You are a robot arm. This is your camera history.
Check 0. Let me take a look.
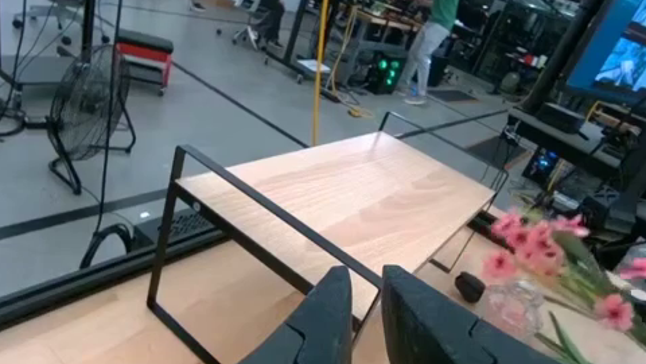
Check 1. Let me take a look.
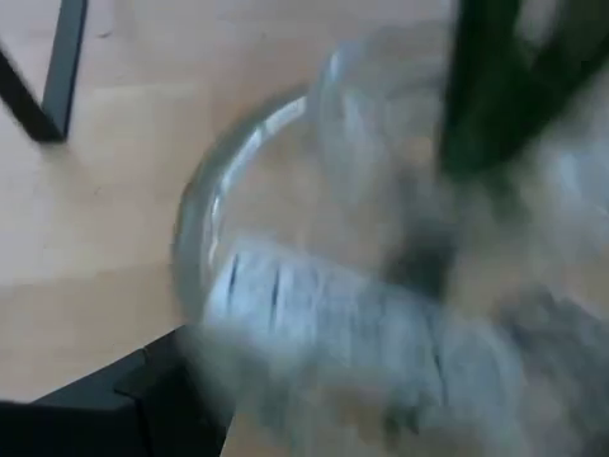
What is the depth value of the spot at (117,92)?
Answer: about 0.6 feet
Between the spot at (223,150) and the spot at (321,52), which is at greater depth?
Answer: the spot at (321,52)
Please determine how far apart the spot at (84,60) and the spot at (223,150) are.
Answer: about 0.3 feet
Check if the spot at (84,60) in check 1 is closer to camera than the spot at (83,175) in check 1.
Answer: no
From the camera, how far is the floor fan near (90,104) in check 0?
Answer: about 6.6 feet
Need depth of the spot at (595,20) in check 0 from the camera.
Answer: about 3.5 feet
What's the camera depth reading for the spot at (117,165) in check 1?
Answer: about 0.5 feet
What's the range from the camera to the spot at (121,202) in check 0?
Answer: about 6.4 feet
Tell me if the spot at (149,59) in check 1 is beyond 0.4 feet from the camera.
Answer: yes
